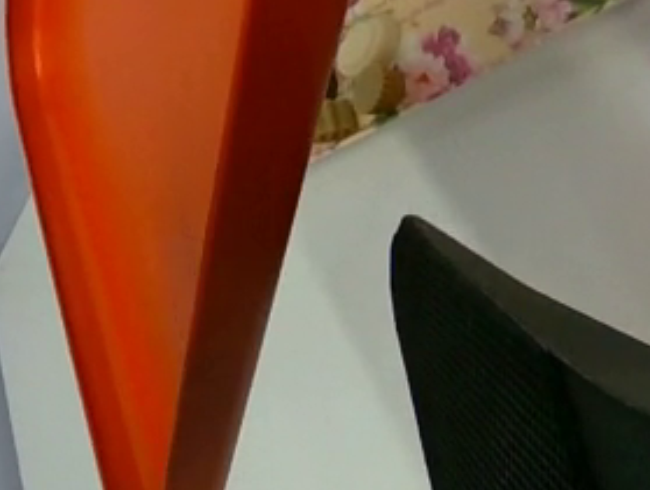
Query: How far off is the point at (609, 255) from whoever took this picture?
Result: 35.5 centimeters
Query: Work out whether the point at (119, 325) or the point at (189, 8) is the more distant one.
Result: the point at (119, 325)
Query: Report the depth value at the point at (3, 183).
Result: 81.5 centimeters
